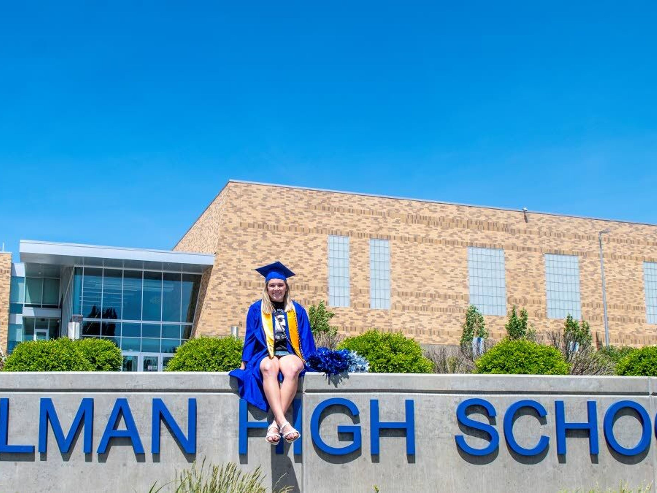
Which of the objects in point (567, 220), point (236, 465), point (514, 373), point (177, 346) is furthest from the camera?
point (567, 220)

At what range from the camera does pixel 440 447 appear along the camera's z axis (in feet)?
27.4

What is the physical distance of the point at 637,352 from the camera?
14947mm

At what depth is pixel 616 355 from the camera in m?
31.2

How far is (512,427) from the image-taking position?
852cm

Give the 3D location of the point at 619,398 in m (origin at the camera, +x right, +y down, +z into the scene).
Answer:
(3.13, 1.64, 8.81)

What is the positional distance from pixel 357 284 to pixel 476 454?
1079 inches

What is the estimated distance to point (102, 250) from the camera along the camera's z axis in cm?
3329

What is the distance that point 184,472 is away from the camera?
7.88 meters

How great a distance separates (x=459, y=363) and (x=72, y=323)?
714 inches

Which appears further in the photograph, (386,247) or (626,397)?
(386,247)

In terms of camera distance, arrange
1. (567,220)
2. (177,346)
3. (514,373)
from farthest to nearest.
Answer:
(567,220), (177,346), (514,373)

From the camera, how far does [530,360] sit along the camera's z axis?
46.6 ft

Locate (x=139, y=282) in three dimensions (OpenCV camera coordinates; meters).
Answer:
(-8.08, 1.53, 34.30)

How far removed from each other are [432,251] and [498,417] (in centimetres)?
2940

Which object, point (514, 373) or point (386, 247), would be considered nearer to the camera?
point (514, 373)

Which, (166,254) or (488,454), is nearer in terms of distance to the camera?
(488,454)

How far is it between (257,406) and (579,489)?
3.47 meters

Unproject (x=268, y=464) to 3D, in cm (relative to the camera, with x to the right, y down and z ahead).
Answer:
(-60, 217, 802)

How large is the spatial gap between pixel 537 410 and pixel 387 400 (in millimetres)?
1617

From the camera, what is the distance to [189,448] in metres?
7.96

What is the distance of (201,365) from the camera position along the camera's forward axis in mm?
13862

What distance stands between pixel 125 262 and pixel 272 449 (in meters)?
27.1
